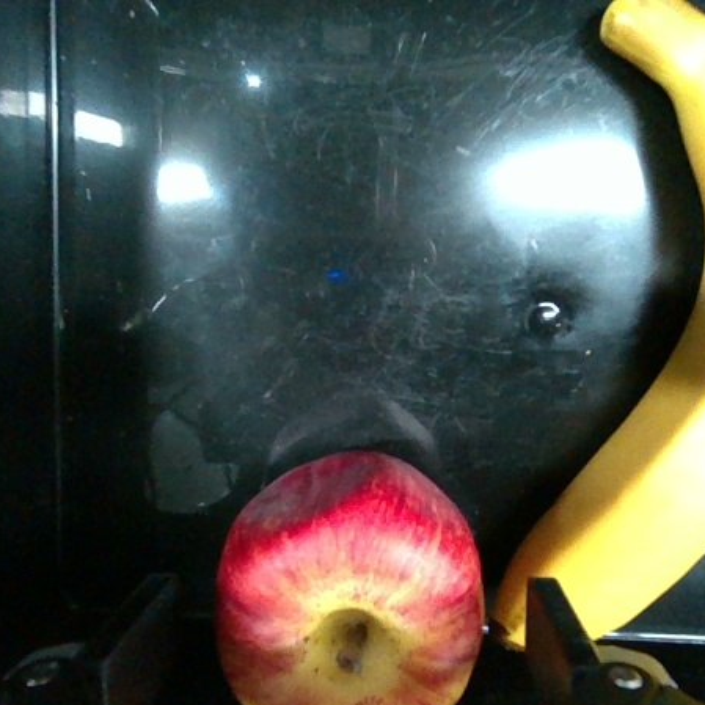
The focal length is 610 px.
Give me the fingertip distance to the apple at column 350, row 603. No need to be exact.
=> 32 millimetres
